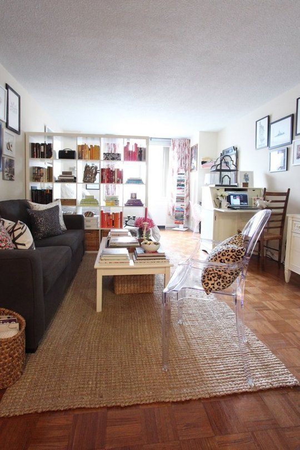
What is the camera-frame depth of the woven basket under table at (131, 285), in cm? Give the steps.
Edge pixels: (112, 284), (154, 283)
Real size across the view ≈ 39.5 cm
Size in the image = √((154 - 112)² + (284 - 283)²) = 42 px
Focal length ≈ 270 px
Depth = focal length · real size / size in the image = 270 · 39.5 / 42 = 253.9 cm
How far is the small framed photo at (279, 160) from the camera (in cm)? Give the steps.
Edge pixels: (278, 148), (278, 172)
Real size across the view ≈ 35.2 cm
Size in the image = 172 - 148 = 24 px
Depth = focal length · real size / size in the image = 270 · 35.2 / 24 = 396.0 cm
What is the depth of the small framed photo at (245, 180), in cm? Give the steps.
Edge pixels: (245, 171), (245, 187)
Real size across the view ≈ 28.6 cm
Size in the image = 187 - 171 = 16 px
Depth = focal length · real size / size in the image = 270 · 28.6 / 16 = 482.6 cm
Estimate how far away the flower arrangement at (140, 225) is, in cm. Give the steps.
Edge pixels: (134, 224), (154, 223)
Real size across the view ≈ 21.7 cm
Size in the image = √((154 - 134)² + (224 - 223)²) = 20 px
Depth = focal length · real size / size in the image = 270 · 21.7 / 20 = 292.9 cm
